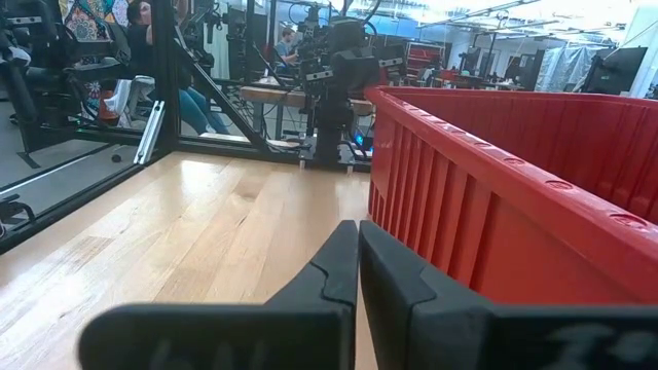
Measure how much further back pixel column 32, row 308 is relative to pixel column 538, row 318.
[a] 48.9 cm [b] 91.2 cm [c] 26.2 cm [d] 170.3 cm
c
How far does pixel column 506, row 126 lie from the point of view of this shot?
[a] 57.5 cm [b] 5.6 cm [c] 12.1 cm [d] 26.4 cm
a
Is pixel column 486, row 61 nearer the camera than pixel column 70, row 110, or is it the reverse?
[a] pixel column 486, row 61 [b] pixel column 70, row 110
b
